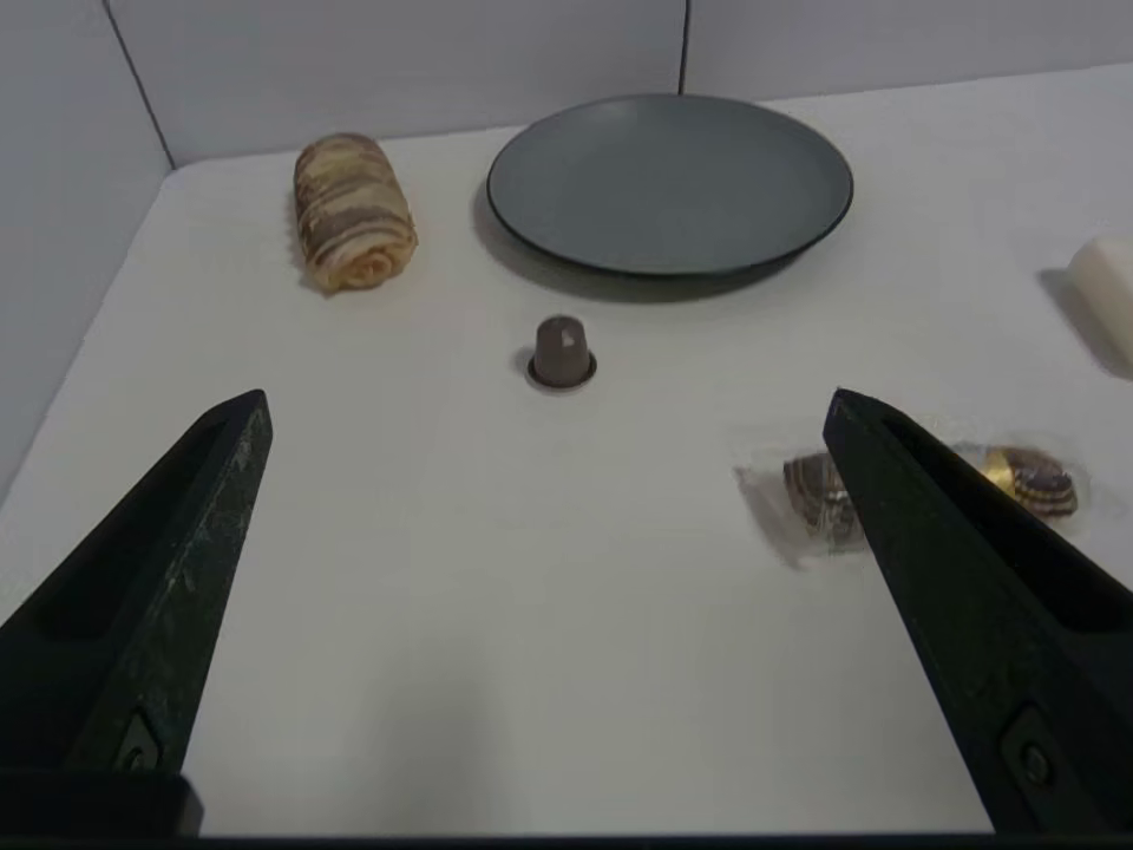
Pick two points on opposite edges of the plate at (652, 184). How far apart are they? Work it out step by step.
Physical size ≈ 21.9 cm
Edge pixels: (488, 185), (852, 185)
Size in the image = 852 - 488 = 364 px
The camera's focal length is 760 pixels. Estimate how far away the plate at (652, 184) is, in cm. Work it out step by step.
Depth = focal length × physical size / size in the image = 760 × 21.9 / 364 = 45.7 cm
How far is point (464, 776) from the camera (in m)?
0.265
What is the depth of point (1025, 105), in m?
0.525
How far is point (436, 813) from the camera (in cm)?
25.8
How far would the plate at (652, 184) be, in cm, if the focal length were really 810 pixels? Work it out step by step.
Depth = focal length × physical size / size in the image = 810 × 21.9 / 364 = 48.7 cm
